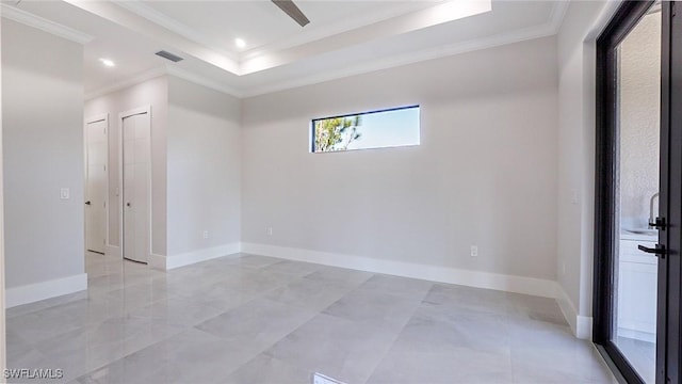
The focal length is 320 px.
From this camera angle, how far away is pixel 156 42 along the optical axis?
151 inches

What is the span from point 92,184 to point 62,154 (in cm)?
252

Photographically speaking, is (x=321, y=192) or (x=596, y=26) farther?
(x=321, y=192)

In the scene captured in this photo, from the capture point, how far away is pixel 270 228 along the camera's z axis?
5.45 metres

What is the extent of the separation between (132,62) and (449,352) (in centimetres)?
511

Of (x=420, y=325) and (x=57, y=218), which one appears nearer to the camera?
(x=420, y=325)

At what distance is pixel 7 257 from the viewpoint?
3203 mm

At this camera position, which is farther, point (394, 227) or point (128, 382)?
point (394, 227)

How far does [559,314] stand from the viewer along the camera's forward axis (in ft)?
9.85

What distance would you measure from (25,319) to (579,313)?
481cm

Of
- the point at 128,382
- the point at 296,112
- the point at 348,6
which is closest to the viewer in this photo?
the point at 128,382

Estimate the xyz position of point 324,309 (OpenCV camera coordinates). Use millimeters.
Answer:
(-164, 1169, 3166)

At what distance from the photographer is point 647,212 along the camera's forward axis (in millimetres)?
2021

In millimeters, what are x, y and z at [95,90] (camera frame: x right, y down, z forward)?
(-4188, -1735, 5438)

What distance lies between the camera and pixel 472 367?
7.16ft

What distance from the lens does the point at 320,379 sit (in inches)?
80.8

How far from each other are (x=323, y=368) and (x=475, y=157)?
2.90 metres

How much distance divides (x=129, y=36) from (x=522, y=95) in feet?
14.9

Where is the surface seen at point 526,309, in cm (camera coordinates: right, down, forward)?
(182, 115, 312)

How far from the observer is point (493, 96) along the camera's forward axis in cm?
372

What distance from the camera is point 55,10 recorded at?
314 centimetres

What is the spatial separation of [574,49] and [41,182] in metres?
5.41

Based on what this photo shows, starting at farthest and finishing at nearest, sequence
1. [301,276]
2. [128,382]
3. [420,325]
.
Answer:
1. [301,276]
2. [420,325]
3. [128,382]
